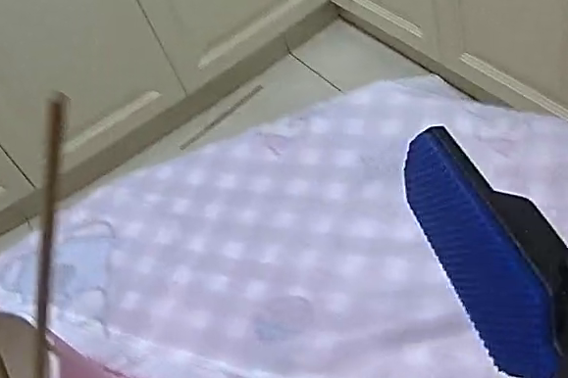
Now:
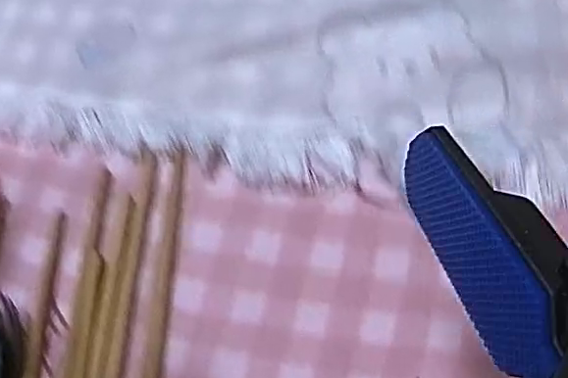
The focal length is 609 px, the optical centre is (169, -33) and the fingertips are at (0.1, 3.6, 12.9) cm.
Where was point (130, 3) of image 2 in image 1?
[305, 279]
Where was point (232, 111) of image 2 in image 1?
out of view
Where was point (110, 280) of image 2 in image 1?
out of view
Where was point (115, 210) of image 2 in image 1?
out of view
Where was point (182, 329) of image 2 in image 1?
out of view
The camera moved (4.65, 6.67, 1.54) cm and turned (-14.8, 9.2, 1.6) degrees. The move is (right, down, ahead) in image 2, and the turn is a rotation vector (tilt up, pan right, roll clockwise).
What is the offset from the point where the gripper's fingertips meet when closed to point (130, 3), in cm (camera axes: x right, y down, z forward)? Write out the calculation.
Same point in image 1: (305, 279)
Lens distortion: too large to triangulate
Depth: about 30.8 cm
Right of the camera = (x - centre x) * depth / focal length = (130 - 169) * 30.8 / 609 = -2.0 cm
Down from the camera = (y - centre y) * depth / focal length = (3 - (-33)) * 30.8 / 609 = 1.8 cm
Offset = (right, down, depth) - fingertips = (-2.0, 1.8, 30.8) - (0.1, 3.6, 12.9) = (-2.1, -1.8, 17.9) cm
Between the fingers? no
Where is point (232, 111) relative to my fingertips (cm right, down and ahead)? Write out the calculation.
Same point in image 1: out of view, so can't triangulate
Depth: about 24.7 cm
Right of the camera: about 2.6 cm
Down from the camera: about 6.0 cm
Offset = (right, down, depth) - fingertips = (2.6, 6.0, 24.7) - (0.1, 3.6, 12.9) = (2.5, 2.4, 11.8) cm
Between the fingers? no
